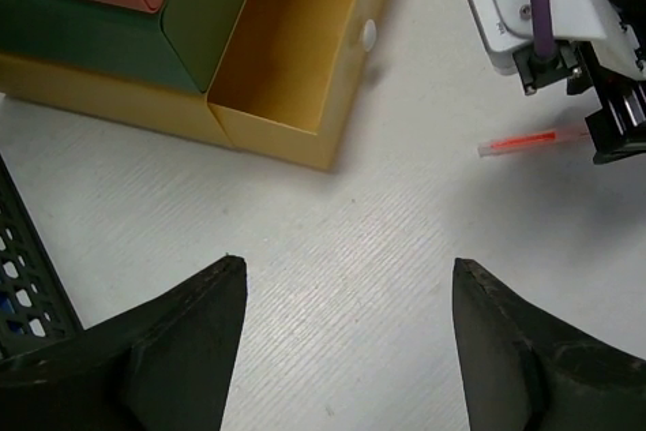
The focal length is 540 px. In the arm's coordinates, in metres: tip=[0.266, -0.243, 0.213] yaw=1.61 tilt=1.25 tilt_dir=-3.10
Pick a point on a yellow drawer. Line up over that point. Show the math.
Yellow drawer: pixel (277, 101)
Where the gripper would land: (364, 350)
Error right in the image ≈ -0.065 m
Error up in the image ≈ 0.178 m
Image right, in the arm's axes = (cos(yaw), sin(yaw)) = (cos(1.61), sin(1.61)) = (-0.039, 0.999)
Image up, in the arm's axes = (-sin(yaw), cos(yaw)) = (-0.999, -0.039)
Move = error right × image right + error up × image up = -0.065 × (-0.039, 0.999) + 0.178 × (-0.999, -0.039) = (-0.175, -0.072) m
Goal = tip + move = (0.266, -0.243) + (-0.175, -0.072) = (0.091, -0.315) m
Distance to move = √((-0.175)² + (-0.072)²) = 0.189 m
Lined up already (within 0.02 m)? 0.189 ≥ 0.02, so no
